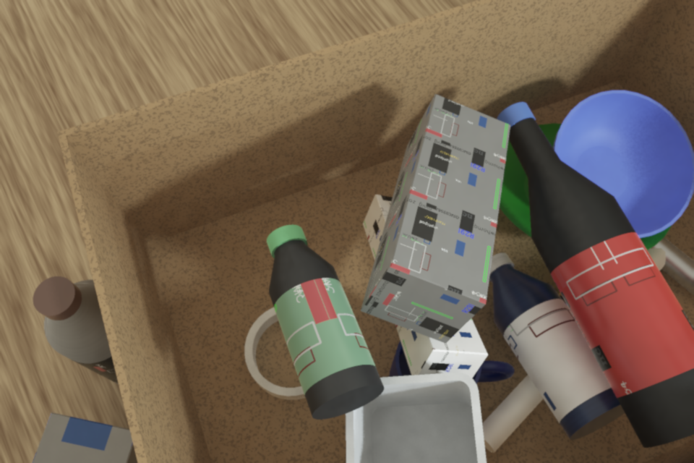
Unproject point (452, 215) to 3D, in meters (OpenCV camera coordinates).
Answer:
(0.077, -0.011, 0.451)

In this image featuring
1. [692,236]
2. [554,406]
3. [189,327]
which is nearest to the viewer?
[554,406]

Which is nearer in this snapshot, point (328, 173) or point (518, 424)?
point (518, 424)

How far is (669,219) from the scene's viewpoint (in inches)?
24.21

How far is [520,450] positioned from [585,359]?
0.400 feet

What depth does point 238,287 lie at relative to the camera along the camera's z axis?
654mm

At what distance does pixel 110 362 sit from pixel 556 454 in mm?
414

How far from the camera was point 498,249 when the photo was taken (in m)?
0.67

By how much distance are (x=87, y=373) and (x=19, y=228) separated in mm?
187

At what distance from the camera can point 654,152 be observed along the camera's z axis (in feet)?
2.14

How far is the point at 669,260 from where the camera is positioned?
2.103ft

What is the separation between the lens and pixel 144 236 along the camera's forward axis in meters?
0.66

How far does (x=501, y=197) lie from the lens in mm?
645

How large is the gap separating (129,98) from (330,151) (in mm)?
280

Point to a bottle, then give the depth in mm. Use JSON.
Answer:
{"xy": [609, 288], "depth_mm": 478}

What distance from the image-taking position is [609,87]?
0.76 meters

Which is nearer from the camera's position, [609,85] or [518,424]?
[518,424]

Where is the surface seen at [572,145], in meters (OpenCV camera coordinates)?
(0.237, -0.090, 0.653)
